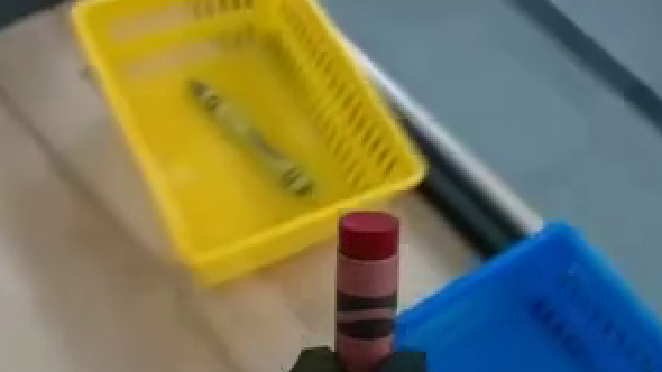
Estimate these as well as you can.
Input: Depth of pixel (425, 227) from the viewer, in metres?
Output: Somewhere near 0.375 metres.
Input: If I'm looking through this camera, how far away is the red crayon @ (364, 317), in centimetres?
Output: 9.8 centimetres from the camera.
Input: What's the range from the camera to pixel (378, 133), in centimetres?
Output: Estimated at 34.5 centimetres.
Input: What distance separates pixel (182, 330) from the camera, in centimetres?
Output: Approximately 32.7 centimetres.
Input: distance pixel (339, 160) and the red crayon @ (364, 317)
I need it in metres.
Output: They're about 0.280 metres apart.
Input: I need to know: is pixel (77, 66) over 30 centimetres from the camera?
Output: Yes.
